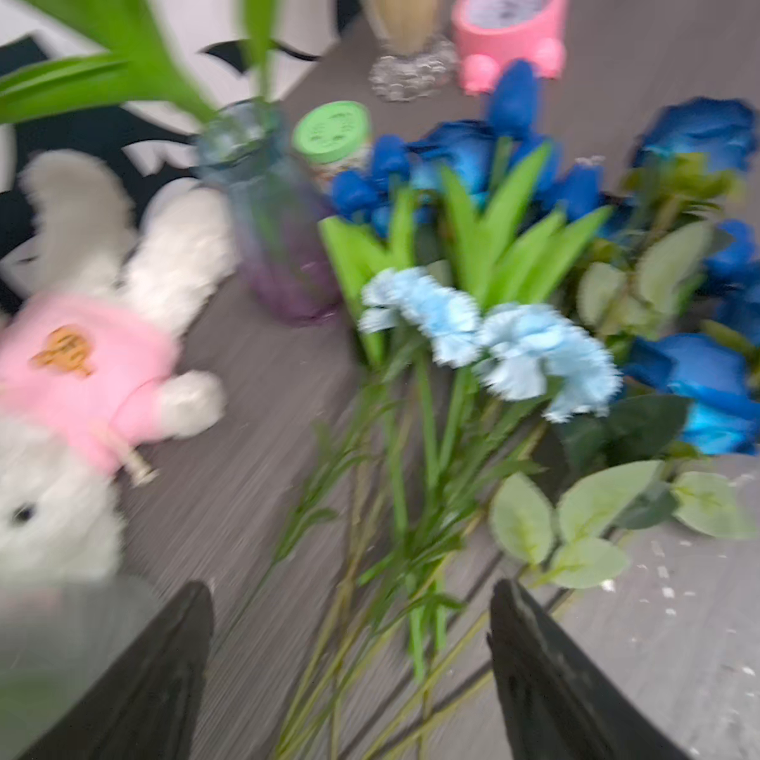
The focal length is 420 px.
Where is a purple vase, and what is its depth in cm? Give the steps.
Position in the image: (277, 204)
Edge pixels: (233, 229), (321, 193)
Size in the image = √((321 − 233)² + (229 − 193)²) = 95 px
Physical size ≈ 6.6 cm
Depth = focal length × physical size / size in the image = 420 × 6.6 / 95 = 29.2 cm
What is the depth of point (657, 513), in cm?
22.3
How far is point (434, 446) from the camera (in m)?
0.261
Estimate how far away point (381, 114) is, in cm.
46.3
